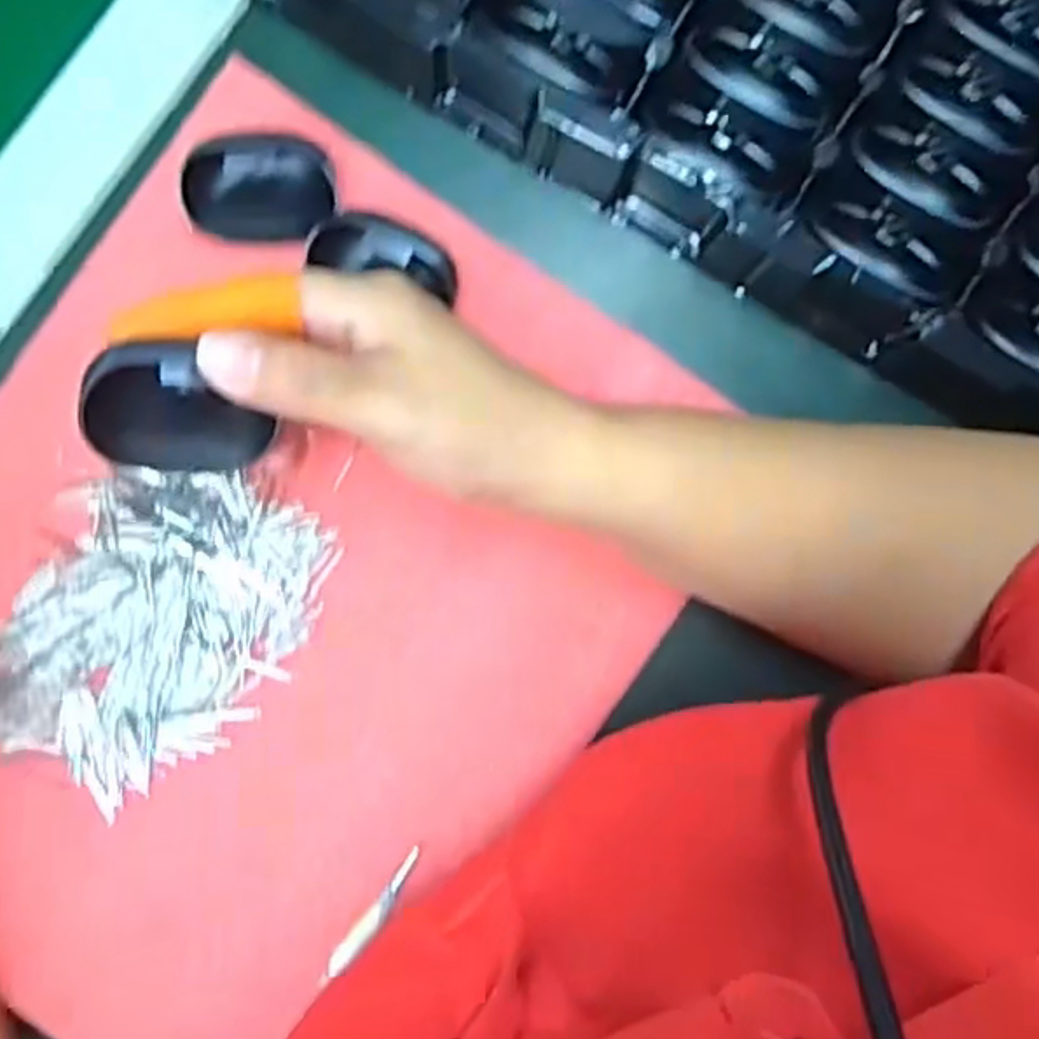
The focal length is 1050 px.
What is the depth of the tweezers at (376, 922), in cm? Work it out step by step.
Edge pixels: (419, 859), (323, 981)
True span parallel to the image plane ≈ 5.8 cm
Span in the image = √((419 - 323)² + (981 - 859)²) = 155 px
Distance = focal length × true span / span in the image = 1050 × 5.8 / 155 = 39.3 cm
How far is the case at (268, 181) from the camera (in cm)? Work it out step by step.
Edge pixels: (180, 188), (336, 188)
True span parallel to the image plane ≈ 5.8 cm
Span in the image = 336 - 180 = 156 px
Distance = focal length × true span / span in the image = 1050 × 5.8 / 156 = 39.0 cm
